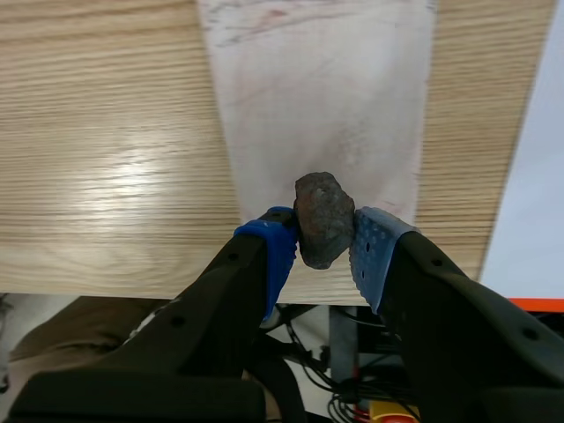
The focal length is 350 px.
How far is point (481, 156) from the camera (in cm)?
11.8
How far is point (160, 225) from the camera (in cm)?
15.3
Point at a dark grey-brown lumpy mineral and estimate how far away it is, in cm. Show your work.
Position in the image: (323, 219)
Opposite edges: (298, 220), (352, 220)
Size in the image = 352 - 298 = 54 px
Real size ~ 2.1 cm
Depth = focal length * real size / size in the image = 350 * 2.1 / 54 = 13.6 cm
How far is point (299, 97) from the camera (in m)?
0.10
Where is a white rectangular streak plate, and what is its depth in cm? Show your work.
Position in the image: (326, 98)
Opposite edges: (218, 111), (423, 111)
Size in the image = 423 - 218 = 205 px
Real size ~ 6.3 cm
Depth = focal length * real size / size in the image = 350 * 6.3 / 205 = 10.8 cm
